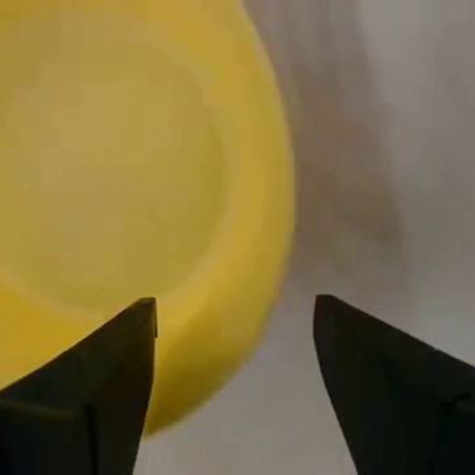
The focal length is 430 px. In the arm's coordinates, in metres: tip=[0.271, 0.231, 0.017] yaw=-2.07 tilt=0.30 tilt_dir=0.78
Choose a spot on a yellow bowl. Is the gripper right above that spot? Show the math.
Yellow bowl: pixel (31, 185)
Going straight down, the gripper lands at: (231, 309)
Offset right in the picture ≈ -0.069 m
Offset up in the picture ≈ 0.028 m
Picture right, in the arm's axes = (cos(yaw), sin(yaw)) = (cos(-2.07), sin(-2.07)) = (-0.479, -0.878)
Picture up, in the arm's axes = (-sin(yaw), cos(yaw)) = (0.878, -0.479)
Move = offset right * picture right + offset up * picture up = -0.069 * (-0.479, -0.878) + 0.028 * (0.878, -0.479) = (0.058, 0.047) m
Goal = tip + move = (0.271, 0.231) + (0.058, 0.047) = (0.329, 0.278) m
Length of the move = sqrt(0.058^2 + 0.047^2) = 0.075 m
Lined up (within 0.02 m)? 0.075 >= 0.02, so no
